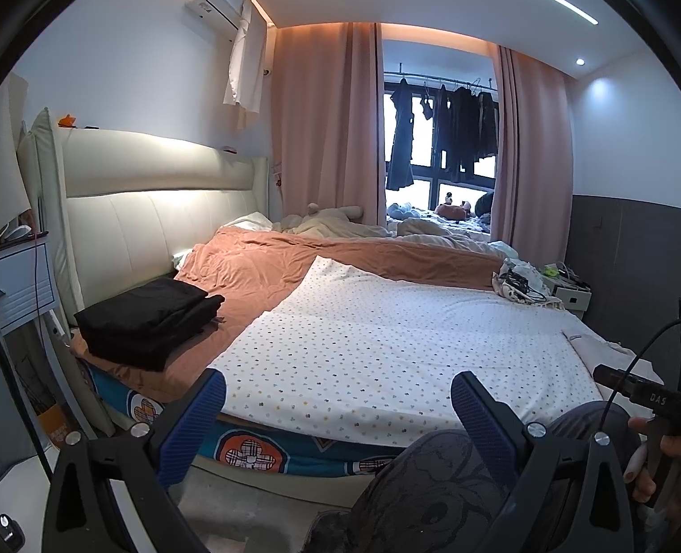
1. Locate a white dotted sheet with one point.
<383, 344>
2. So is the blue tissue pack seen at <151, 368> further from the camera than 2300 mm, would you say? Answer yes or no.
I'd need a view that shows the blue tissue pack, and this one doesn't.
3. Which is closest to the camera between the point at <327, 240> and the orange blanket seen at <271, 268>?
The orange blanket seen at <271, 268>, by the look of it.
